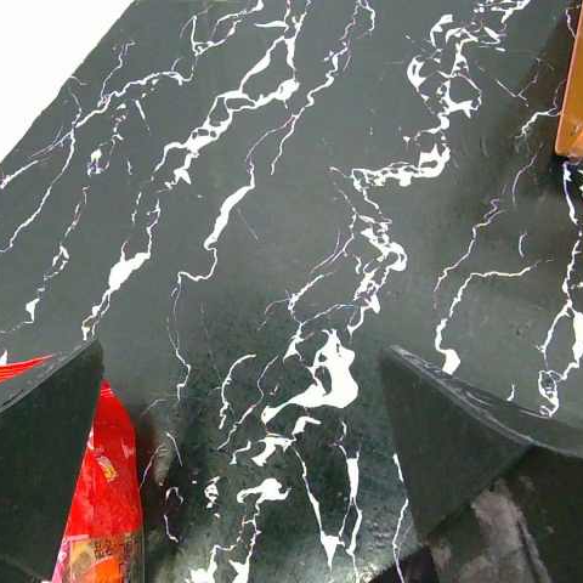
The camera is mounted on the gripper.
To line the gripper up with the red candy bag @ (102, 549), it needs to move 1.9 inches left.
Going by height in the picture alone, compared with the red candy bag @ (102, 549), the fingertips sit higher.
